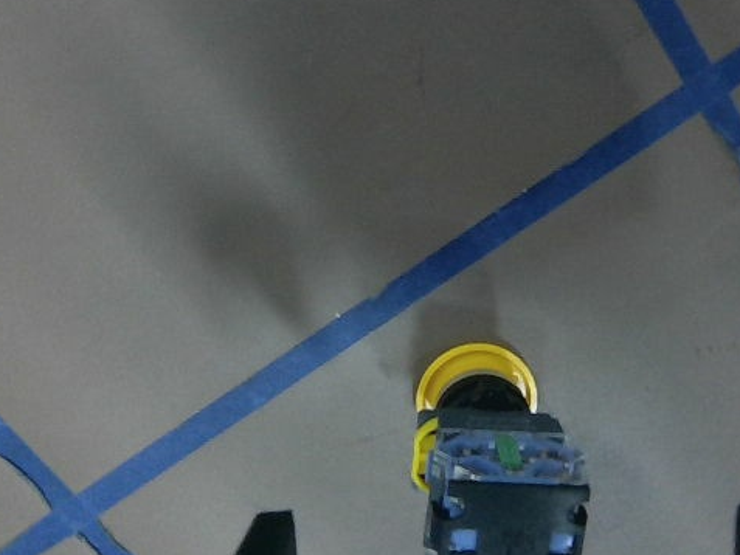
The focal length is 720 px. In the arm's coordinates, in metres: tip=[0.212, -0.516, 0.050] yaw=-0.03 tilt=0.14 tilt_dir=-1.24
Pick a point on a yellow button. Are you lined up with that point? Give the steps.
Yellow button: at (497, 472)
Spot straight below the gripper: (507, 513)
Error right in the picture ≈ -0.002 m
Error up in the picture ≈ 0.008 m
Picture right, in the arm's axes = (cos(yaw), sin(yaw)) = (cos(-0.03), sin(-0.03)) = (1.000, -0.030)
Picture up, in the arm's axes = (-sin(yaw), cos(yaw)) = (0.030, 1.000)
Move = error right * picture right + error up * picture up = -0.002 * (1.000, -0.030) + 0.008 * (0.030, 1.000) = (-0.002, 0.008) m
Target = tip + move = (0.212, -0.516) + (-0.002, 0.008) = (0.210, -0.508) m
Length of the move = sqrt((-0.002)^2 + 0.008^2) = 0.008 m
Lined up (within 0.02 m)? 0.008 < 0.02, so yes
